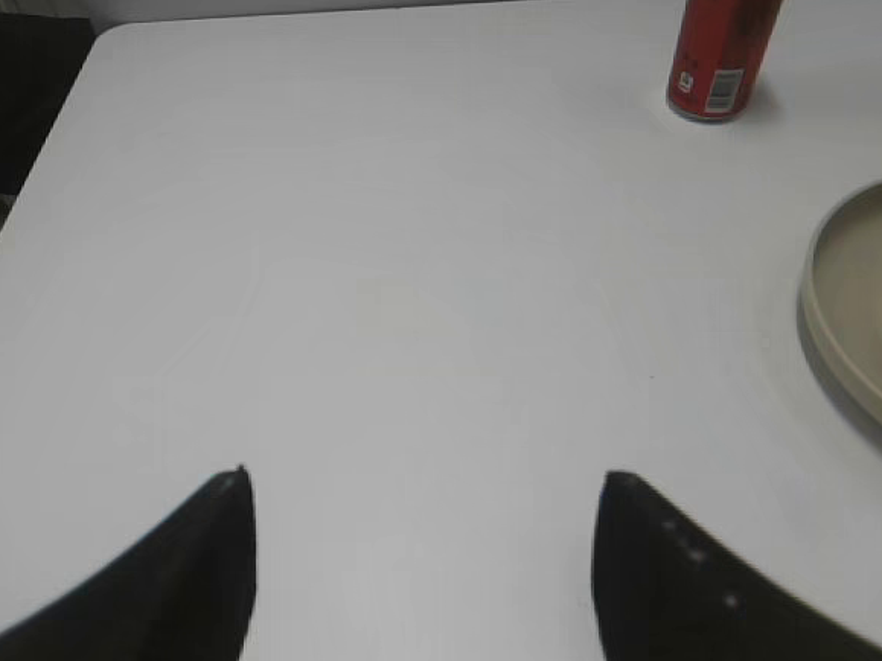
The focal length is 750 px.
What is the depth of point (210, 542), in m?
0.10
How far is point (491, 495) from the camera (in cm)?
36.0
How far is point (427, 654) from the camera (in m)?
0.32
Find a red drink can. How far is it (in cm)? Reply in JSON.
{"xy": [721, 51], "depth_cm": 49.4}
